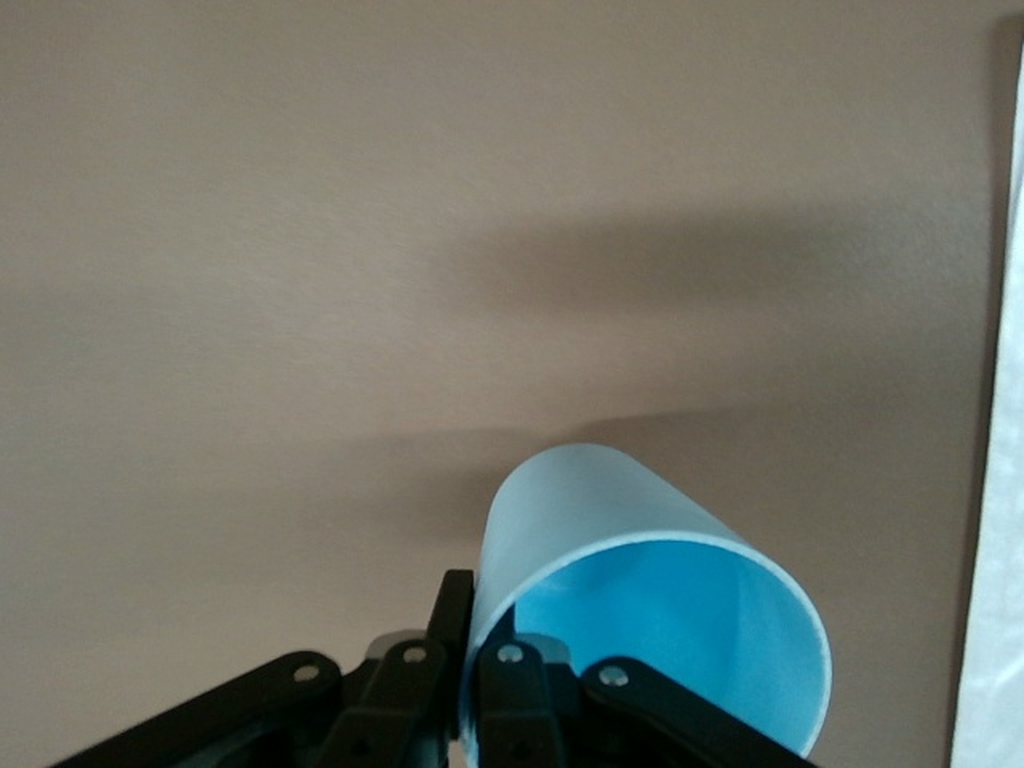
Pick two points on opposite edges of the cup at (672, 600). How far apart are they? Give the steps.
Actual size: about 7.0 cm
Endpoints: (475, 607), (806, 596)
Apparent size = sqrt((806 - 475)^2 + (607 - 596)^2) = 331 px
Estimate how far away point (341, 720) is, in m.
0.091
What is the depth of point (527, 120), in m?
0.209
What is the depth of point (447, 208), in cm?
21.5
